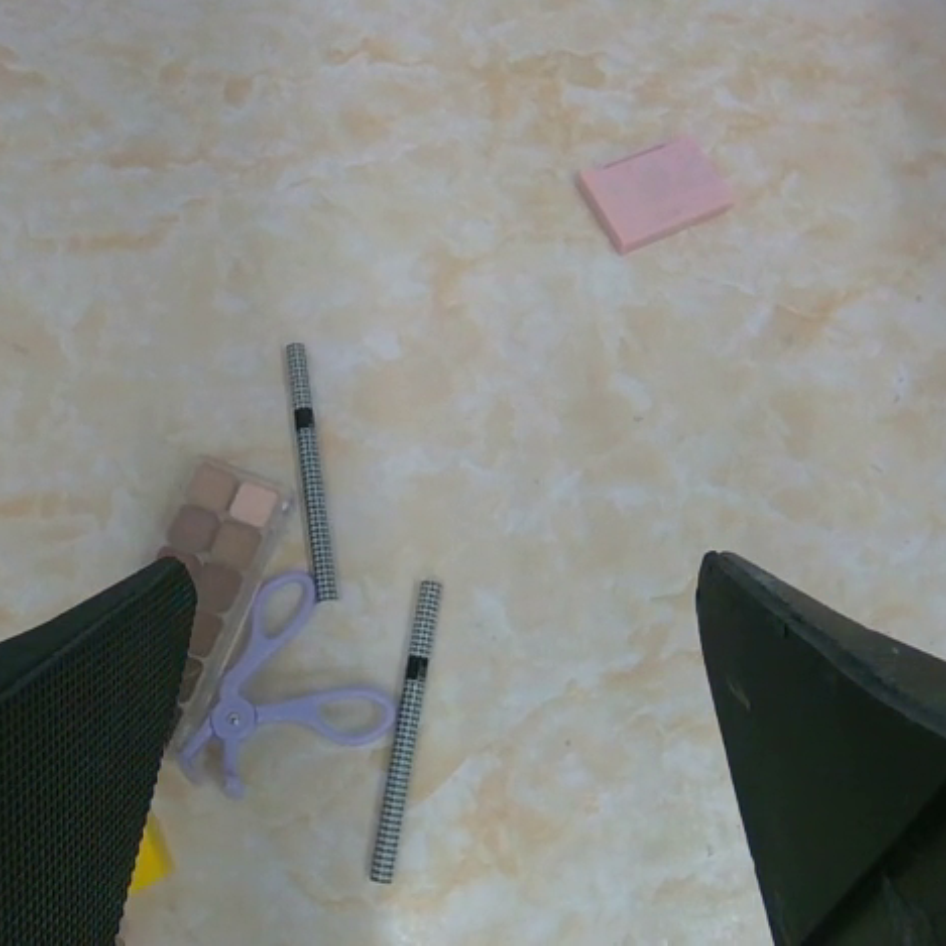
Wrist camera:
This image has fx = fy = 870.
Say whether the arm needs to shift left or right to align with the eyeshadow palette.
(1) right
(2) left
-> 2
